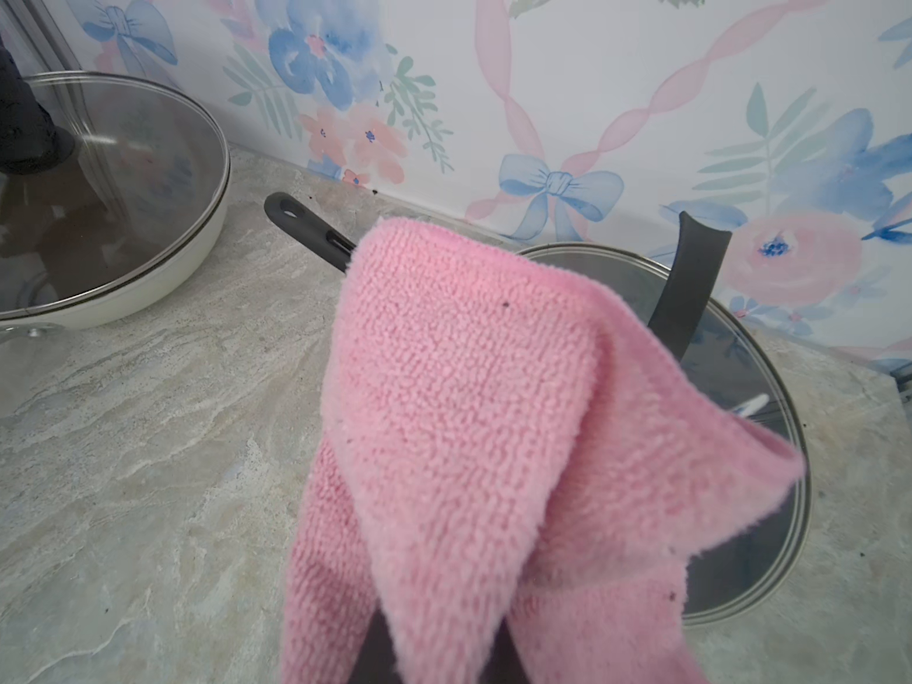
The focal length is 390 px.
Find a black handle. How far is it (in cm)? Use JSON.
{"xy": [702, 244], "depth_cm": 30.5}
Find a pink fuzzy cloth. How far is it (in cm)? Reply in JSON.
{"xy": [531, 470], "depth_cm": 7.2}
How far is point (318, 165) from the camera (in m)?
0.555
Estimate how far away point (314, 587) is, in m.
0.088
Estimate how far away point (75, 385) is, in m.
0.365
